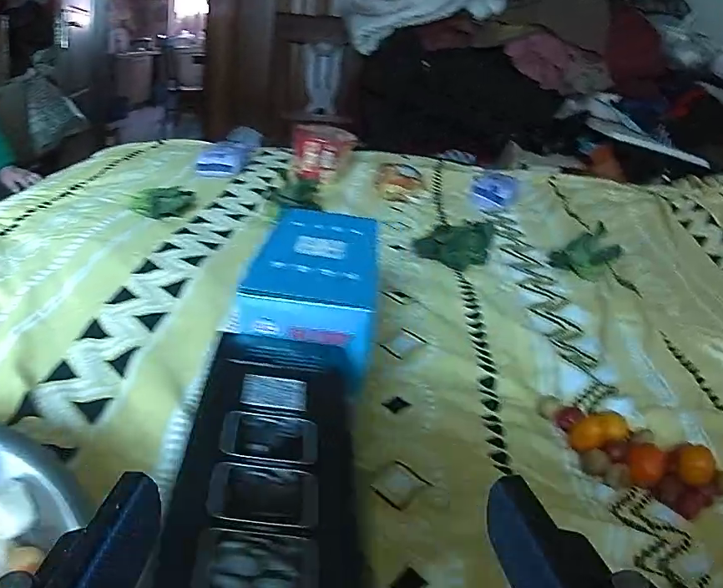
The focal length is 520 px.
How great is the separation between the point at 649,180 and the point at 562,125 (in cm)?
33.2

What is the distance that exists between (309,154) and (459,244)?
1.442 feet

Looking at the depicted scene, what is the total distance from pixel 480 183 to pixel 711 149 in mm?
890

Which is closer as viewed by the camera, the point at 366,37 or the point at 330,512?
the point at 330,512

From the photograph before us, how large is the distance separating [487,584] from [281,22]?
2.104 m

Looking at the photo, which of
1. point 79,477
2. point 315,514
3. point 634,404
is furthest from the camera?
point 634,404

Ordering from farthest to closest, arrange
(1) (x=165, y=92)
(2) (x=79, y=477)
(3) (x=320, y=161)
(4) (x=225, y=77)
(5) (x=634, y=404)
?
1. (1) (x=165, y=92)
2. (4) (x=225, y=77)
3. (3) (x=320, y=161)
4. (5) (x=634, y=404)
5. (2) (x=79, y=477)

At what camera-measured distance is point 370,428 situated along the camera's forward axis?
1.374 feet

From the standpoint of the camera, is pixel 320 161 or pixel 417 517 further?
pixel 320 161

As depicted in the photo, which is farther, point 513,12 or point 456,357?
point 513,12

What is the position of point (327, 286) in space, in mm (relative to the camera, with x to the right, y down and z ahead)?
(-21, -5, 321)

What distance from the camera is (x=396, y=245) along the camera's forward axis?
0.799 m

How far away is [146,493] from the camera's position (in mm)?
92

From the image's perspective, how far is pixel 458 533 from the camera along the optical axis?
32.2 centimetres

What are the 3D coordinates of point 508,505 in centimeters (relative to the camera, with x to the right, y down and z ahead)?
(2.9, 4.1, 9.2)

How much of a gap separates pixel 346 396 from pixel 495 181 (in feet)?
3.190

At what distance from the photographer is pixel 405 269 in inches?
28.19

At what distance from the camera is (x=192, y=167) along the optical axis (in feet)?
3.543

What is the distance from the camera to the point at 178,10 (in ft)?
12.832

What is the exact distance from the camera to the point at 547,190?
1.236 metres

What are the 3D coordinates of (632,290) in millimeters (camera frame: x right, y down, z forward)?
(445, -15, 761)

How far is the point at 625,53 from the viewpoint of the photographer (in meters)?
1.379

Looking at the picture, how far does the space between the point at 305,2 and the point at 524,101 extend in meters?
1.002
